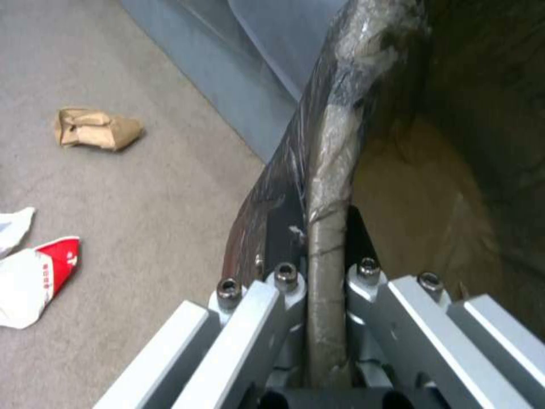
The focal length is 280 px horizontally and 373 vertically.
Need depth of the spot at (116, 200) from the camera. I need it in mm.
584

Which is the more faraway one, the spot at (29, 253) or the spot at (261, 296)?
spot at (29, 253)

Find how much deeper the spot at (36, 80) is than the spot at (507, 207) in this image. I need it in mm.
639

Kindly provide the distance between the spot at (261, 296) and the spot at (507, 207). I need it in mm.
182

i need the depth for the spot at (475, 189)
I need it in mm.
185

